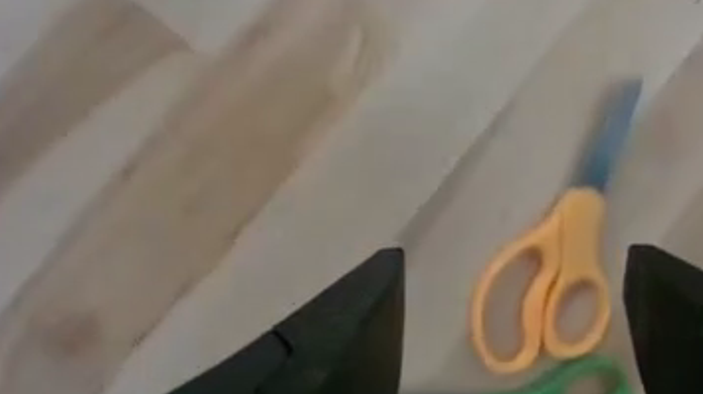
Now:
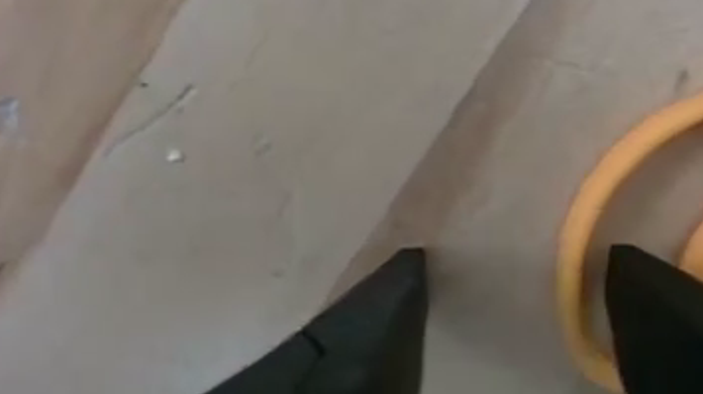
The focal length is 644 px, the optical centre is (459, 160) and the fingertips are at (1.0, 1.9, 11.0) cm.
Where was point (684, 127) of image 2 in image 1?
[513, 249]
